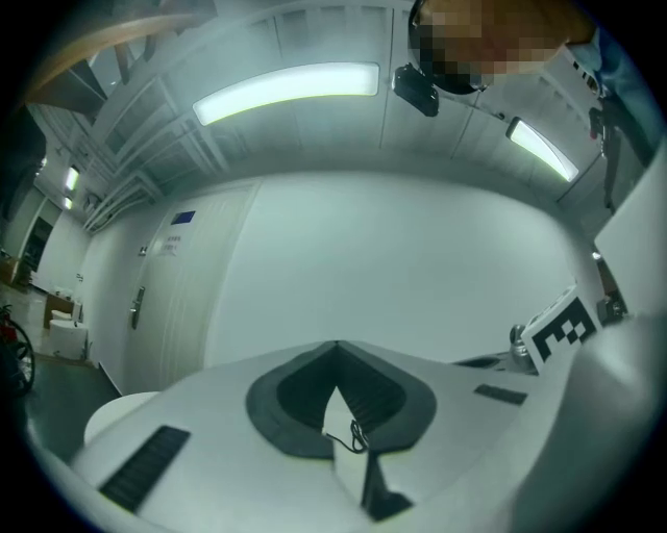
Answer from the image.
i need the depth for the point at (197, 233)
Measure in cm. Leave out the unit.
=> 83.8
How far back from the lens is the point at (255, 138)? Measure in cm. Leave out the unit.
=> 102.9
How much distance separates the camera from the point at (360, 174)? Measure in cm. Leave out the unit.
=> 97.6
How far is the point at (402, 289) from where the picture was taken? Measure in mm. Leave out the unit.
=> 667
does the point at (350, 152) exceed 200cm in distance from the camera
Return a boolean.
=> False
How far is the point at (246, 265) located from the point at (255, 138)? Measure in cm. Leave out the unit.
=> 112.8
